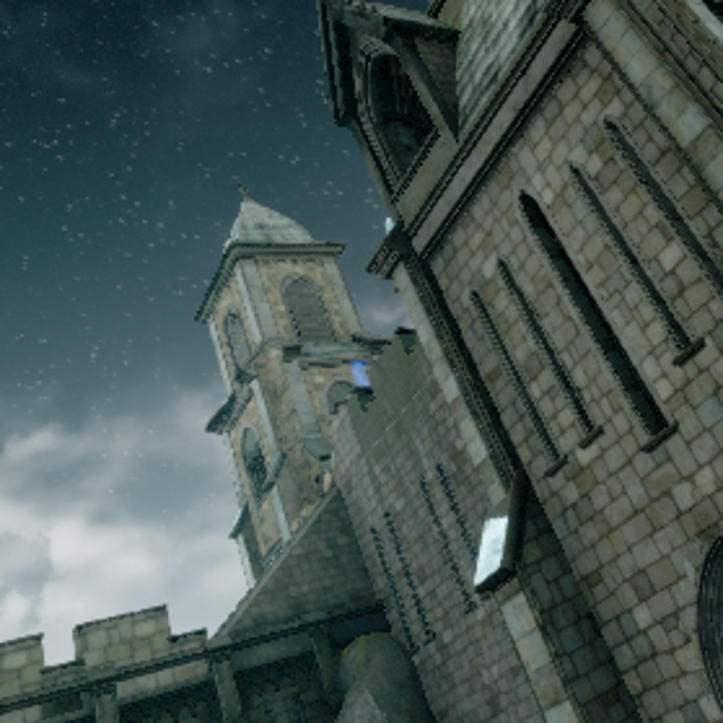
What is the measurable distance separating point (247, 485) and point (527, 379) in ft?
75.0

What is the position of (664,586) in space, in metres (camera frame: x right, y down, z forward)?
(4.31, 3.05, 12.14)

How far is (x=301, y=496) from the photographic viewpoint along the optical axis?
105ft

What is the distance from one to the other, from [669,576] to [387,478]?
43.7ft

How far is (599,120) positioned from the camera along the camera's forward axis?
12.2 metres

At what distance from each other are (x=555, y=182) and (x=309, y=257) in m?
26.2

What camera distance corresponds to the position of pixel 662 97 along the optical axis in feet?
34.7

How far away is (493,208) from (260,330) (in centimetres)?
2184

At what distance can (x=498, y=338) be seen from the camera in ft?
49.0

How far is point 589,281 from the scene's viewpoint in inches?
501

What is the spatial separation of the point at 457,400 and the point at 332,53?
8680mm

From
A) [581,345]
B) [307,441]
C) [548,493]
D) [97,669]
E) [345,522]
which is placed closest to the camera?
[581,345]

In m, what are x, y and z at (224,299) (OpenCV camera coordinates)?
(-6.25, -3.19, 38.75)

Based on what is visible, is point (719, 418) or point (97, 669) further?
point (97, 669)

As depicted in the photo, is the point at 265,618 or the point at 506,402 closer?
the point at 506,402

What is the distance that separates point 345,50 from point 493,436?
951cm

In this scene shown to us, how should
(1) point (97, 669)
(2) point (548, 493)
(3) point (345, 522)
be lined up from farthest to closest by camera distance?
1. (3) point (345, 522)
2. (1) point (97, 669)
3. (2) point (548, 493)

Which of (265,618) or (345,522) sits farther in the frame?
(345,522)

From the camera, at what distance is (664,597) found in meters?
12.2

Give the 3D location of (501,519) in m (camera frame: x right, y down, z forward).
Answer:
(2.32, 2.42, 13.92)

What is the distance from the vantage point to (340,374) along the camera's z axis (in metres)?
34.7

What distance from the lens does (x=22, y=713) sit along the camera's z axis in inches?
811

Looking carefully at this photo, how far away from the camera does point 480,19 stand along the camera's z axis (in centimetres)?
1601
